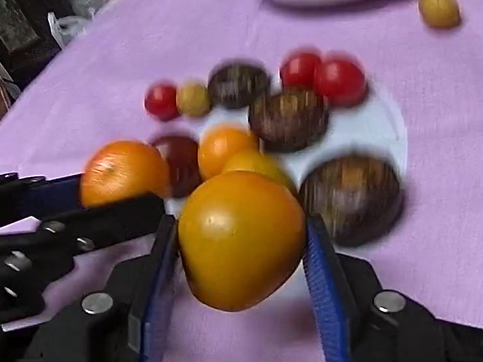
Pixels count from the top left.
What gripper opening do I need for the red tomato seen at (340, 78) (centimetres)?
approx. 3.0 centimetres
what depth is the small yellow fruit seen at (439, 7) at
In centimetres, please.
approx. 21.8 centimetres
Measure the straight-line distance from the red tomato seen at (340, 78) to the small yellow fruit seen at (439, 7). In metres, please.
approx. 0.082 metres
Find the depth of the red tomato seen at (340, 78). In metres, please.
approx. 0.210 metres
